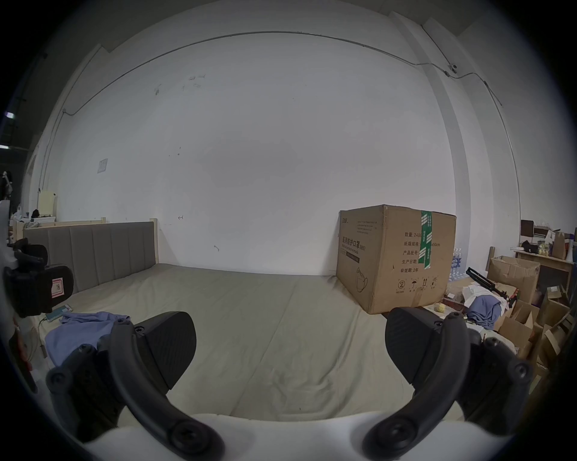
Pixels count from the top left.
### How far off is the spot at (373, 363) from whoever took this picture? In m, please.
0.361 m

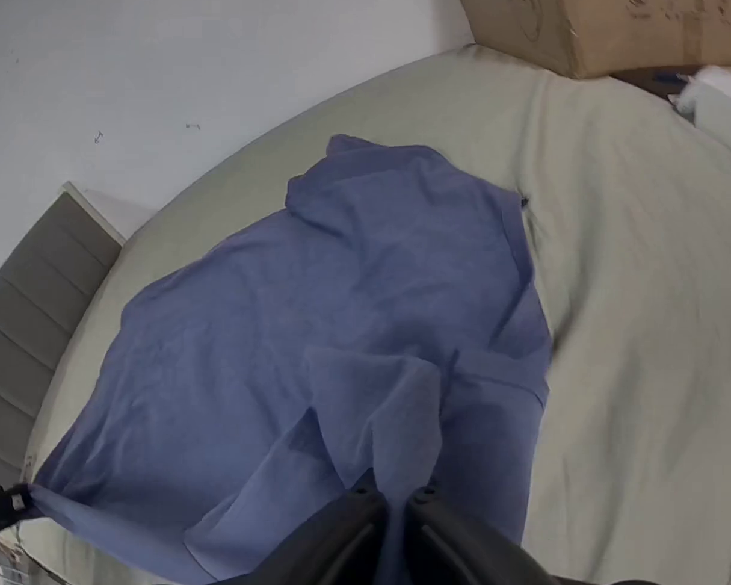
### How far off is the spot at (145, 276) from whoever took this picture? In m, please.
0.663 m

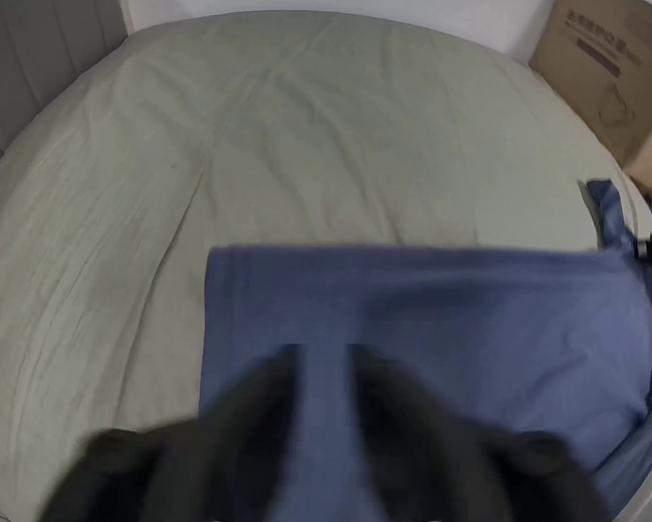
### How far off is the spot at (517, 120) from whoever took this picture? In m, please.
0.348 m

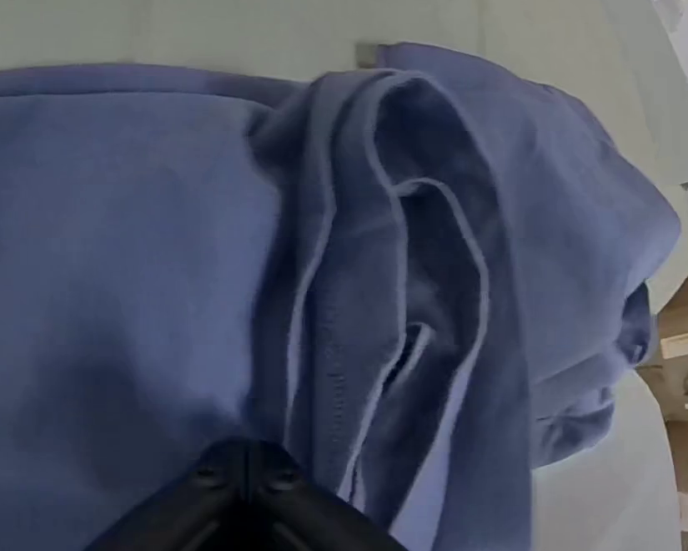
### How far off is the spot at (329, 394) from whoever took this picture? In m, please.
0.104 m

